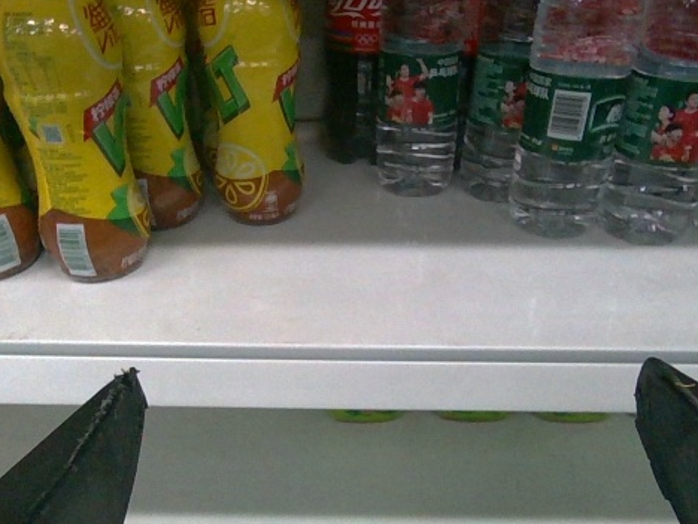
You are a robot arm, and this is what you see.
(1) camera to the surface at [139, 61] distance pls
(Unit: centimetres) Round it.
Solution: The camera is 38 cm from the surface at [139, 61].
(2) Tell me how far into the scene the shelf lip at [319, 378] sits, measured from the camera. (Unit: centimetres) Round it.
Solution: The shelf lip at [319, 378] sits about 33 cm away.
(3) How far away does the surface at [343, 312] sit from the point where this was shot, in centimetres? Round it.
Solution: Approximately 36 cm.
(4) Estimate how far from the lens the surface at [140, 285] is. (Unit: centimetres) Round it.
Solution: Roughly 38 cm.
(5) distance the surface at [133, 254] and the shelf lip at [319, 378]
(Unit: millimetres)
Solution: Approximately 151 mm.
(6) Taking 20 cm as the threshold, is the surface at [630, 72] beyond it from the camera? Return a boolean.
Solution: true
